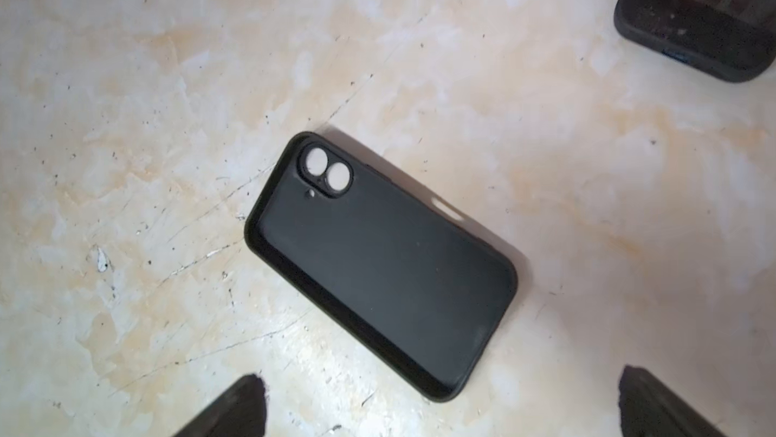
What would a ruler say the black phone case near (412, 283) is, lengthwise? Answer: about 15.2 cm
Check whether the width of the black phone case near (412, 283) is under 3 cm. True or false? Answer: false
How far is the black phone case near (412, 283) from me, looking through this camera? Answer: about 19.1 cm
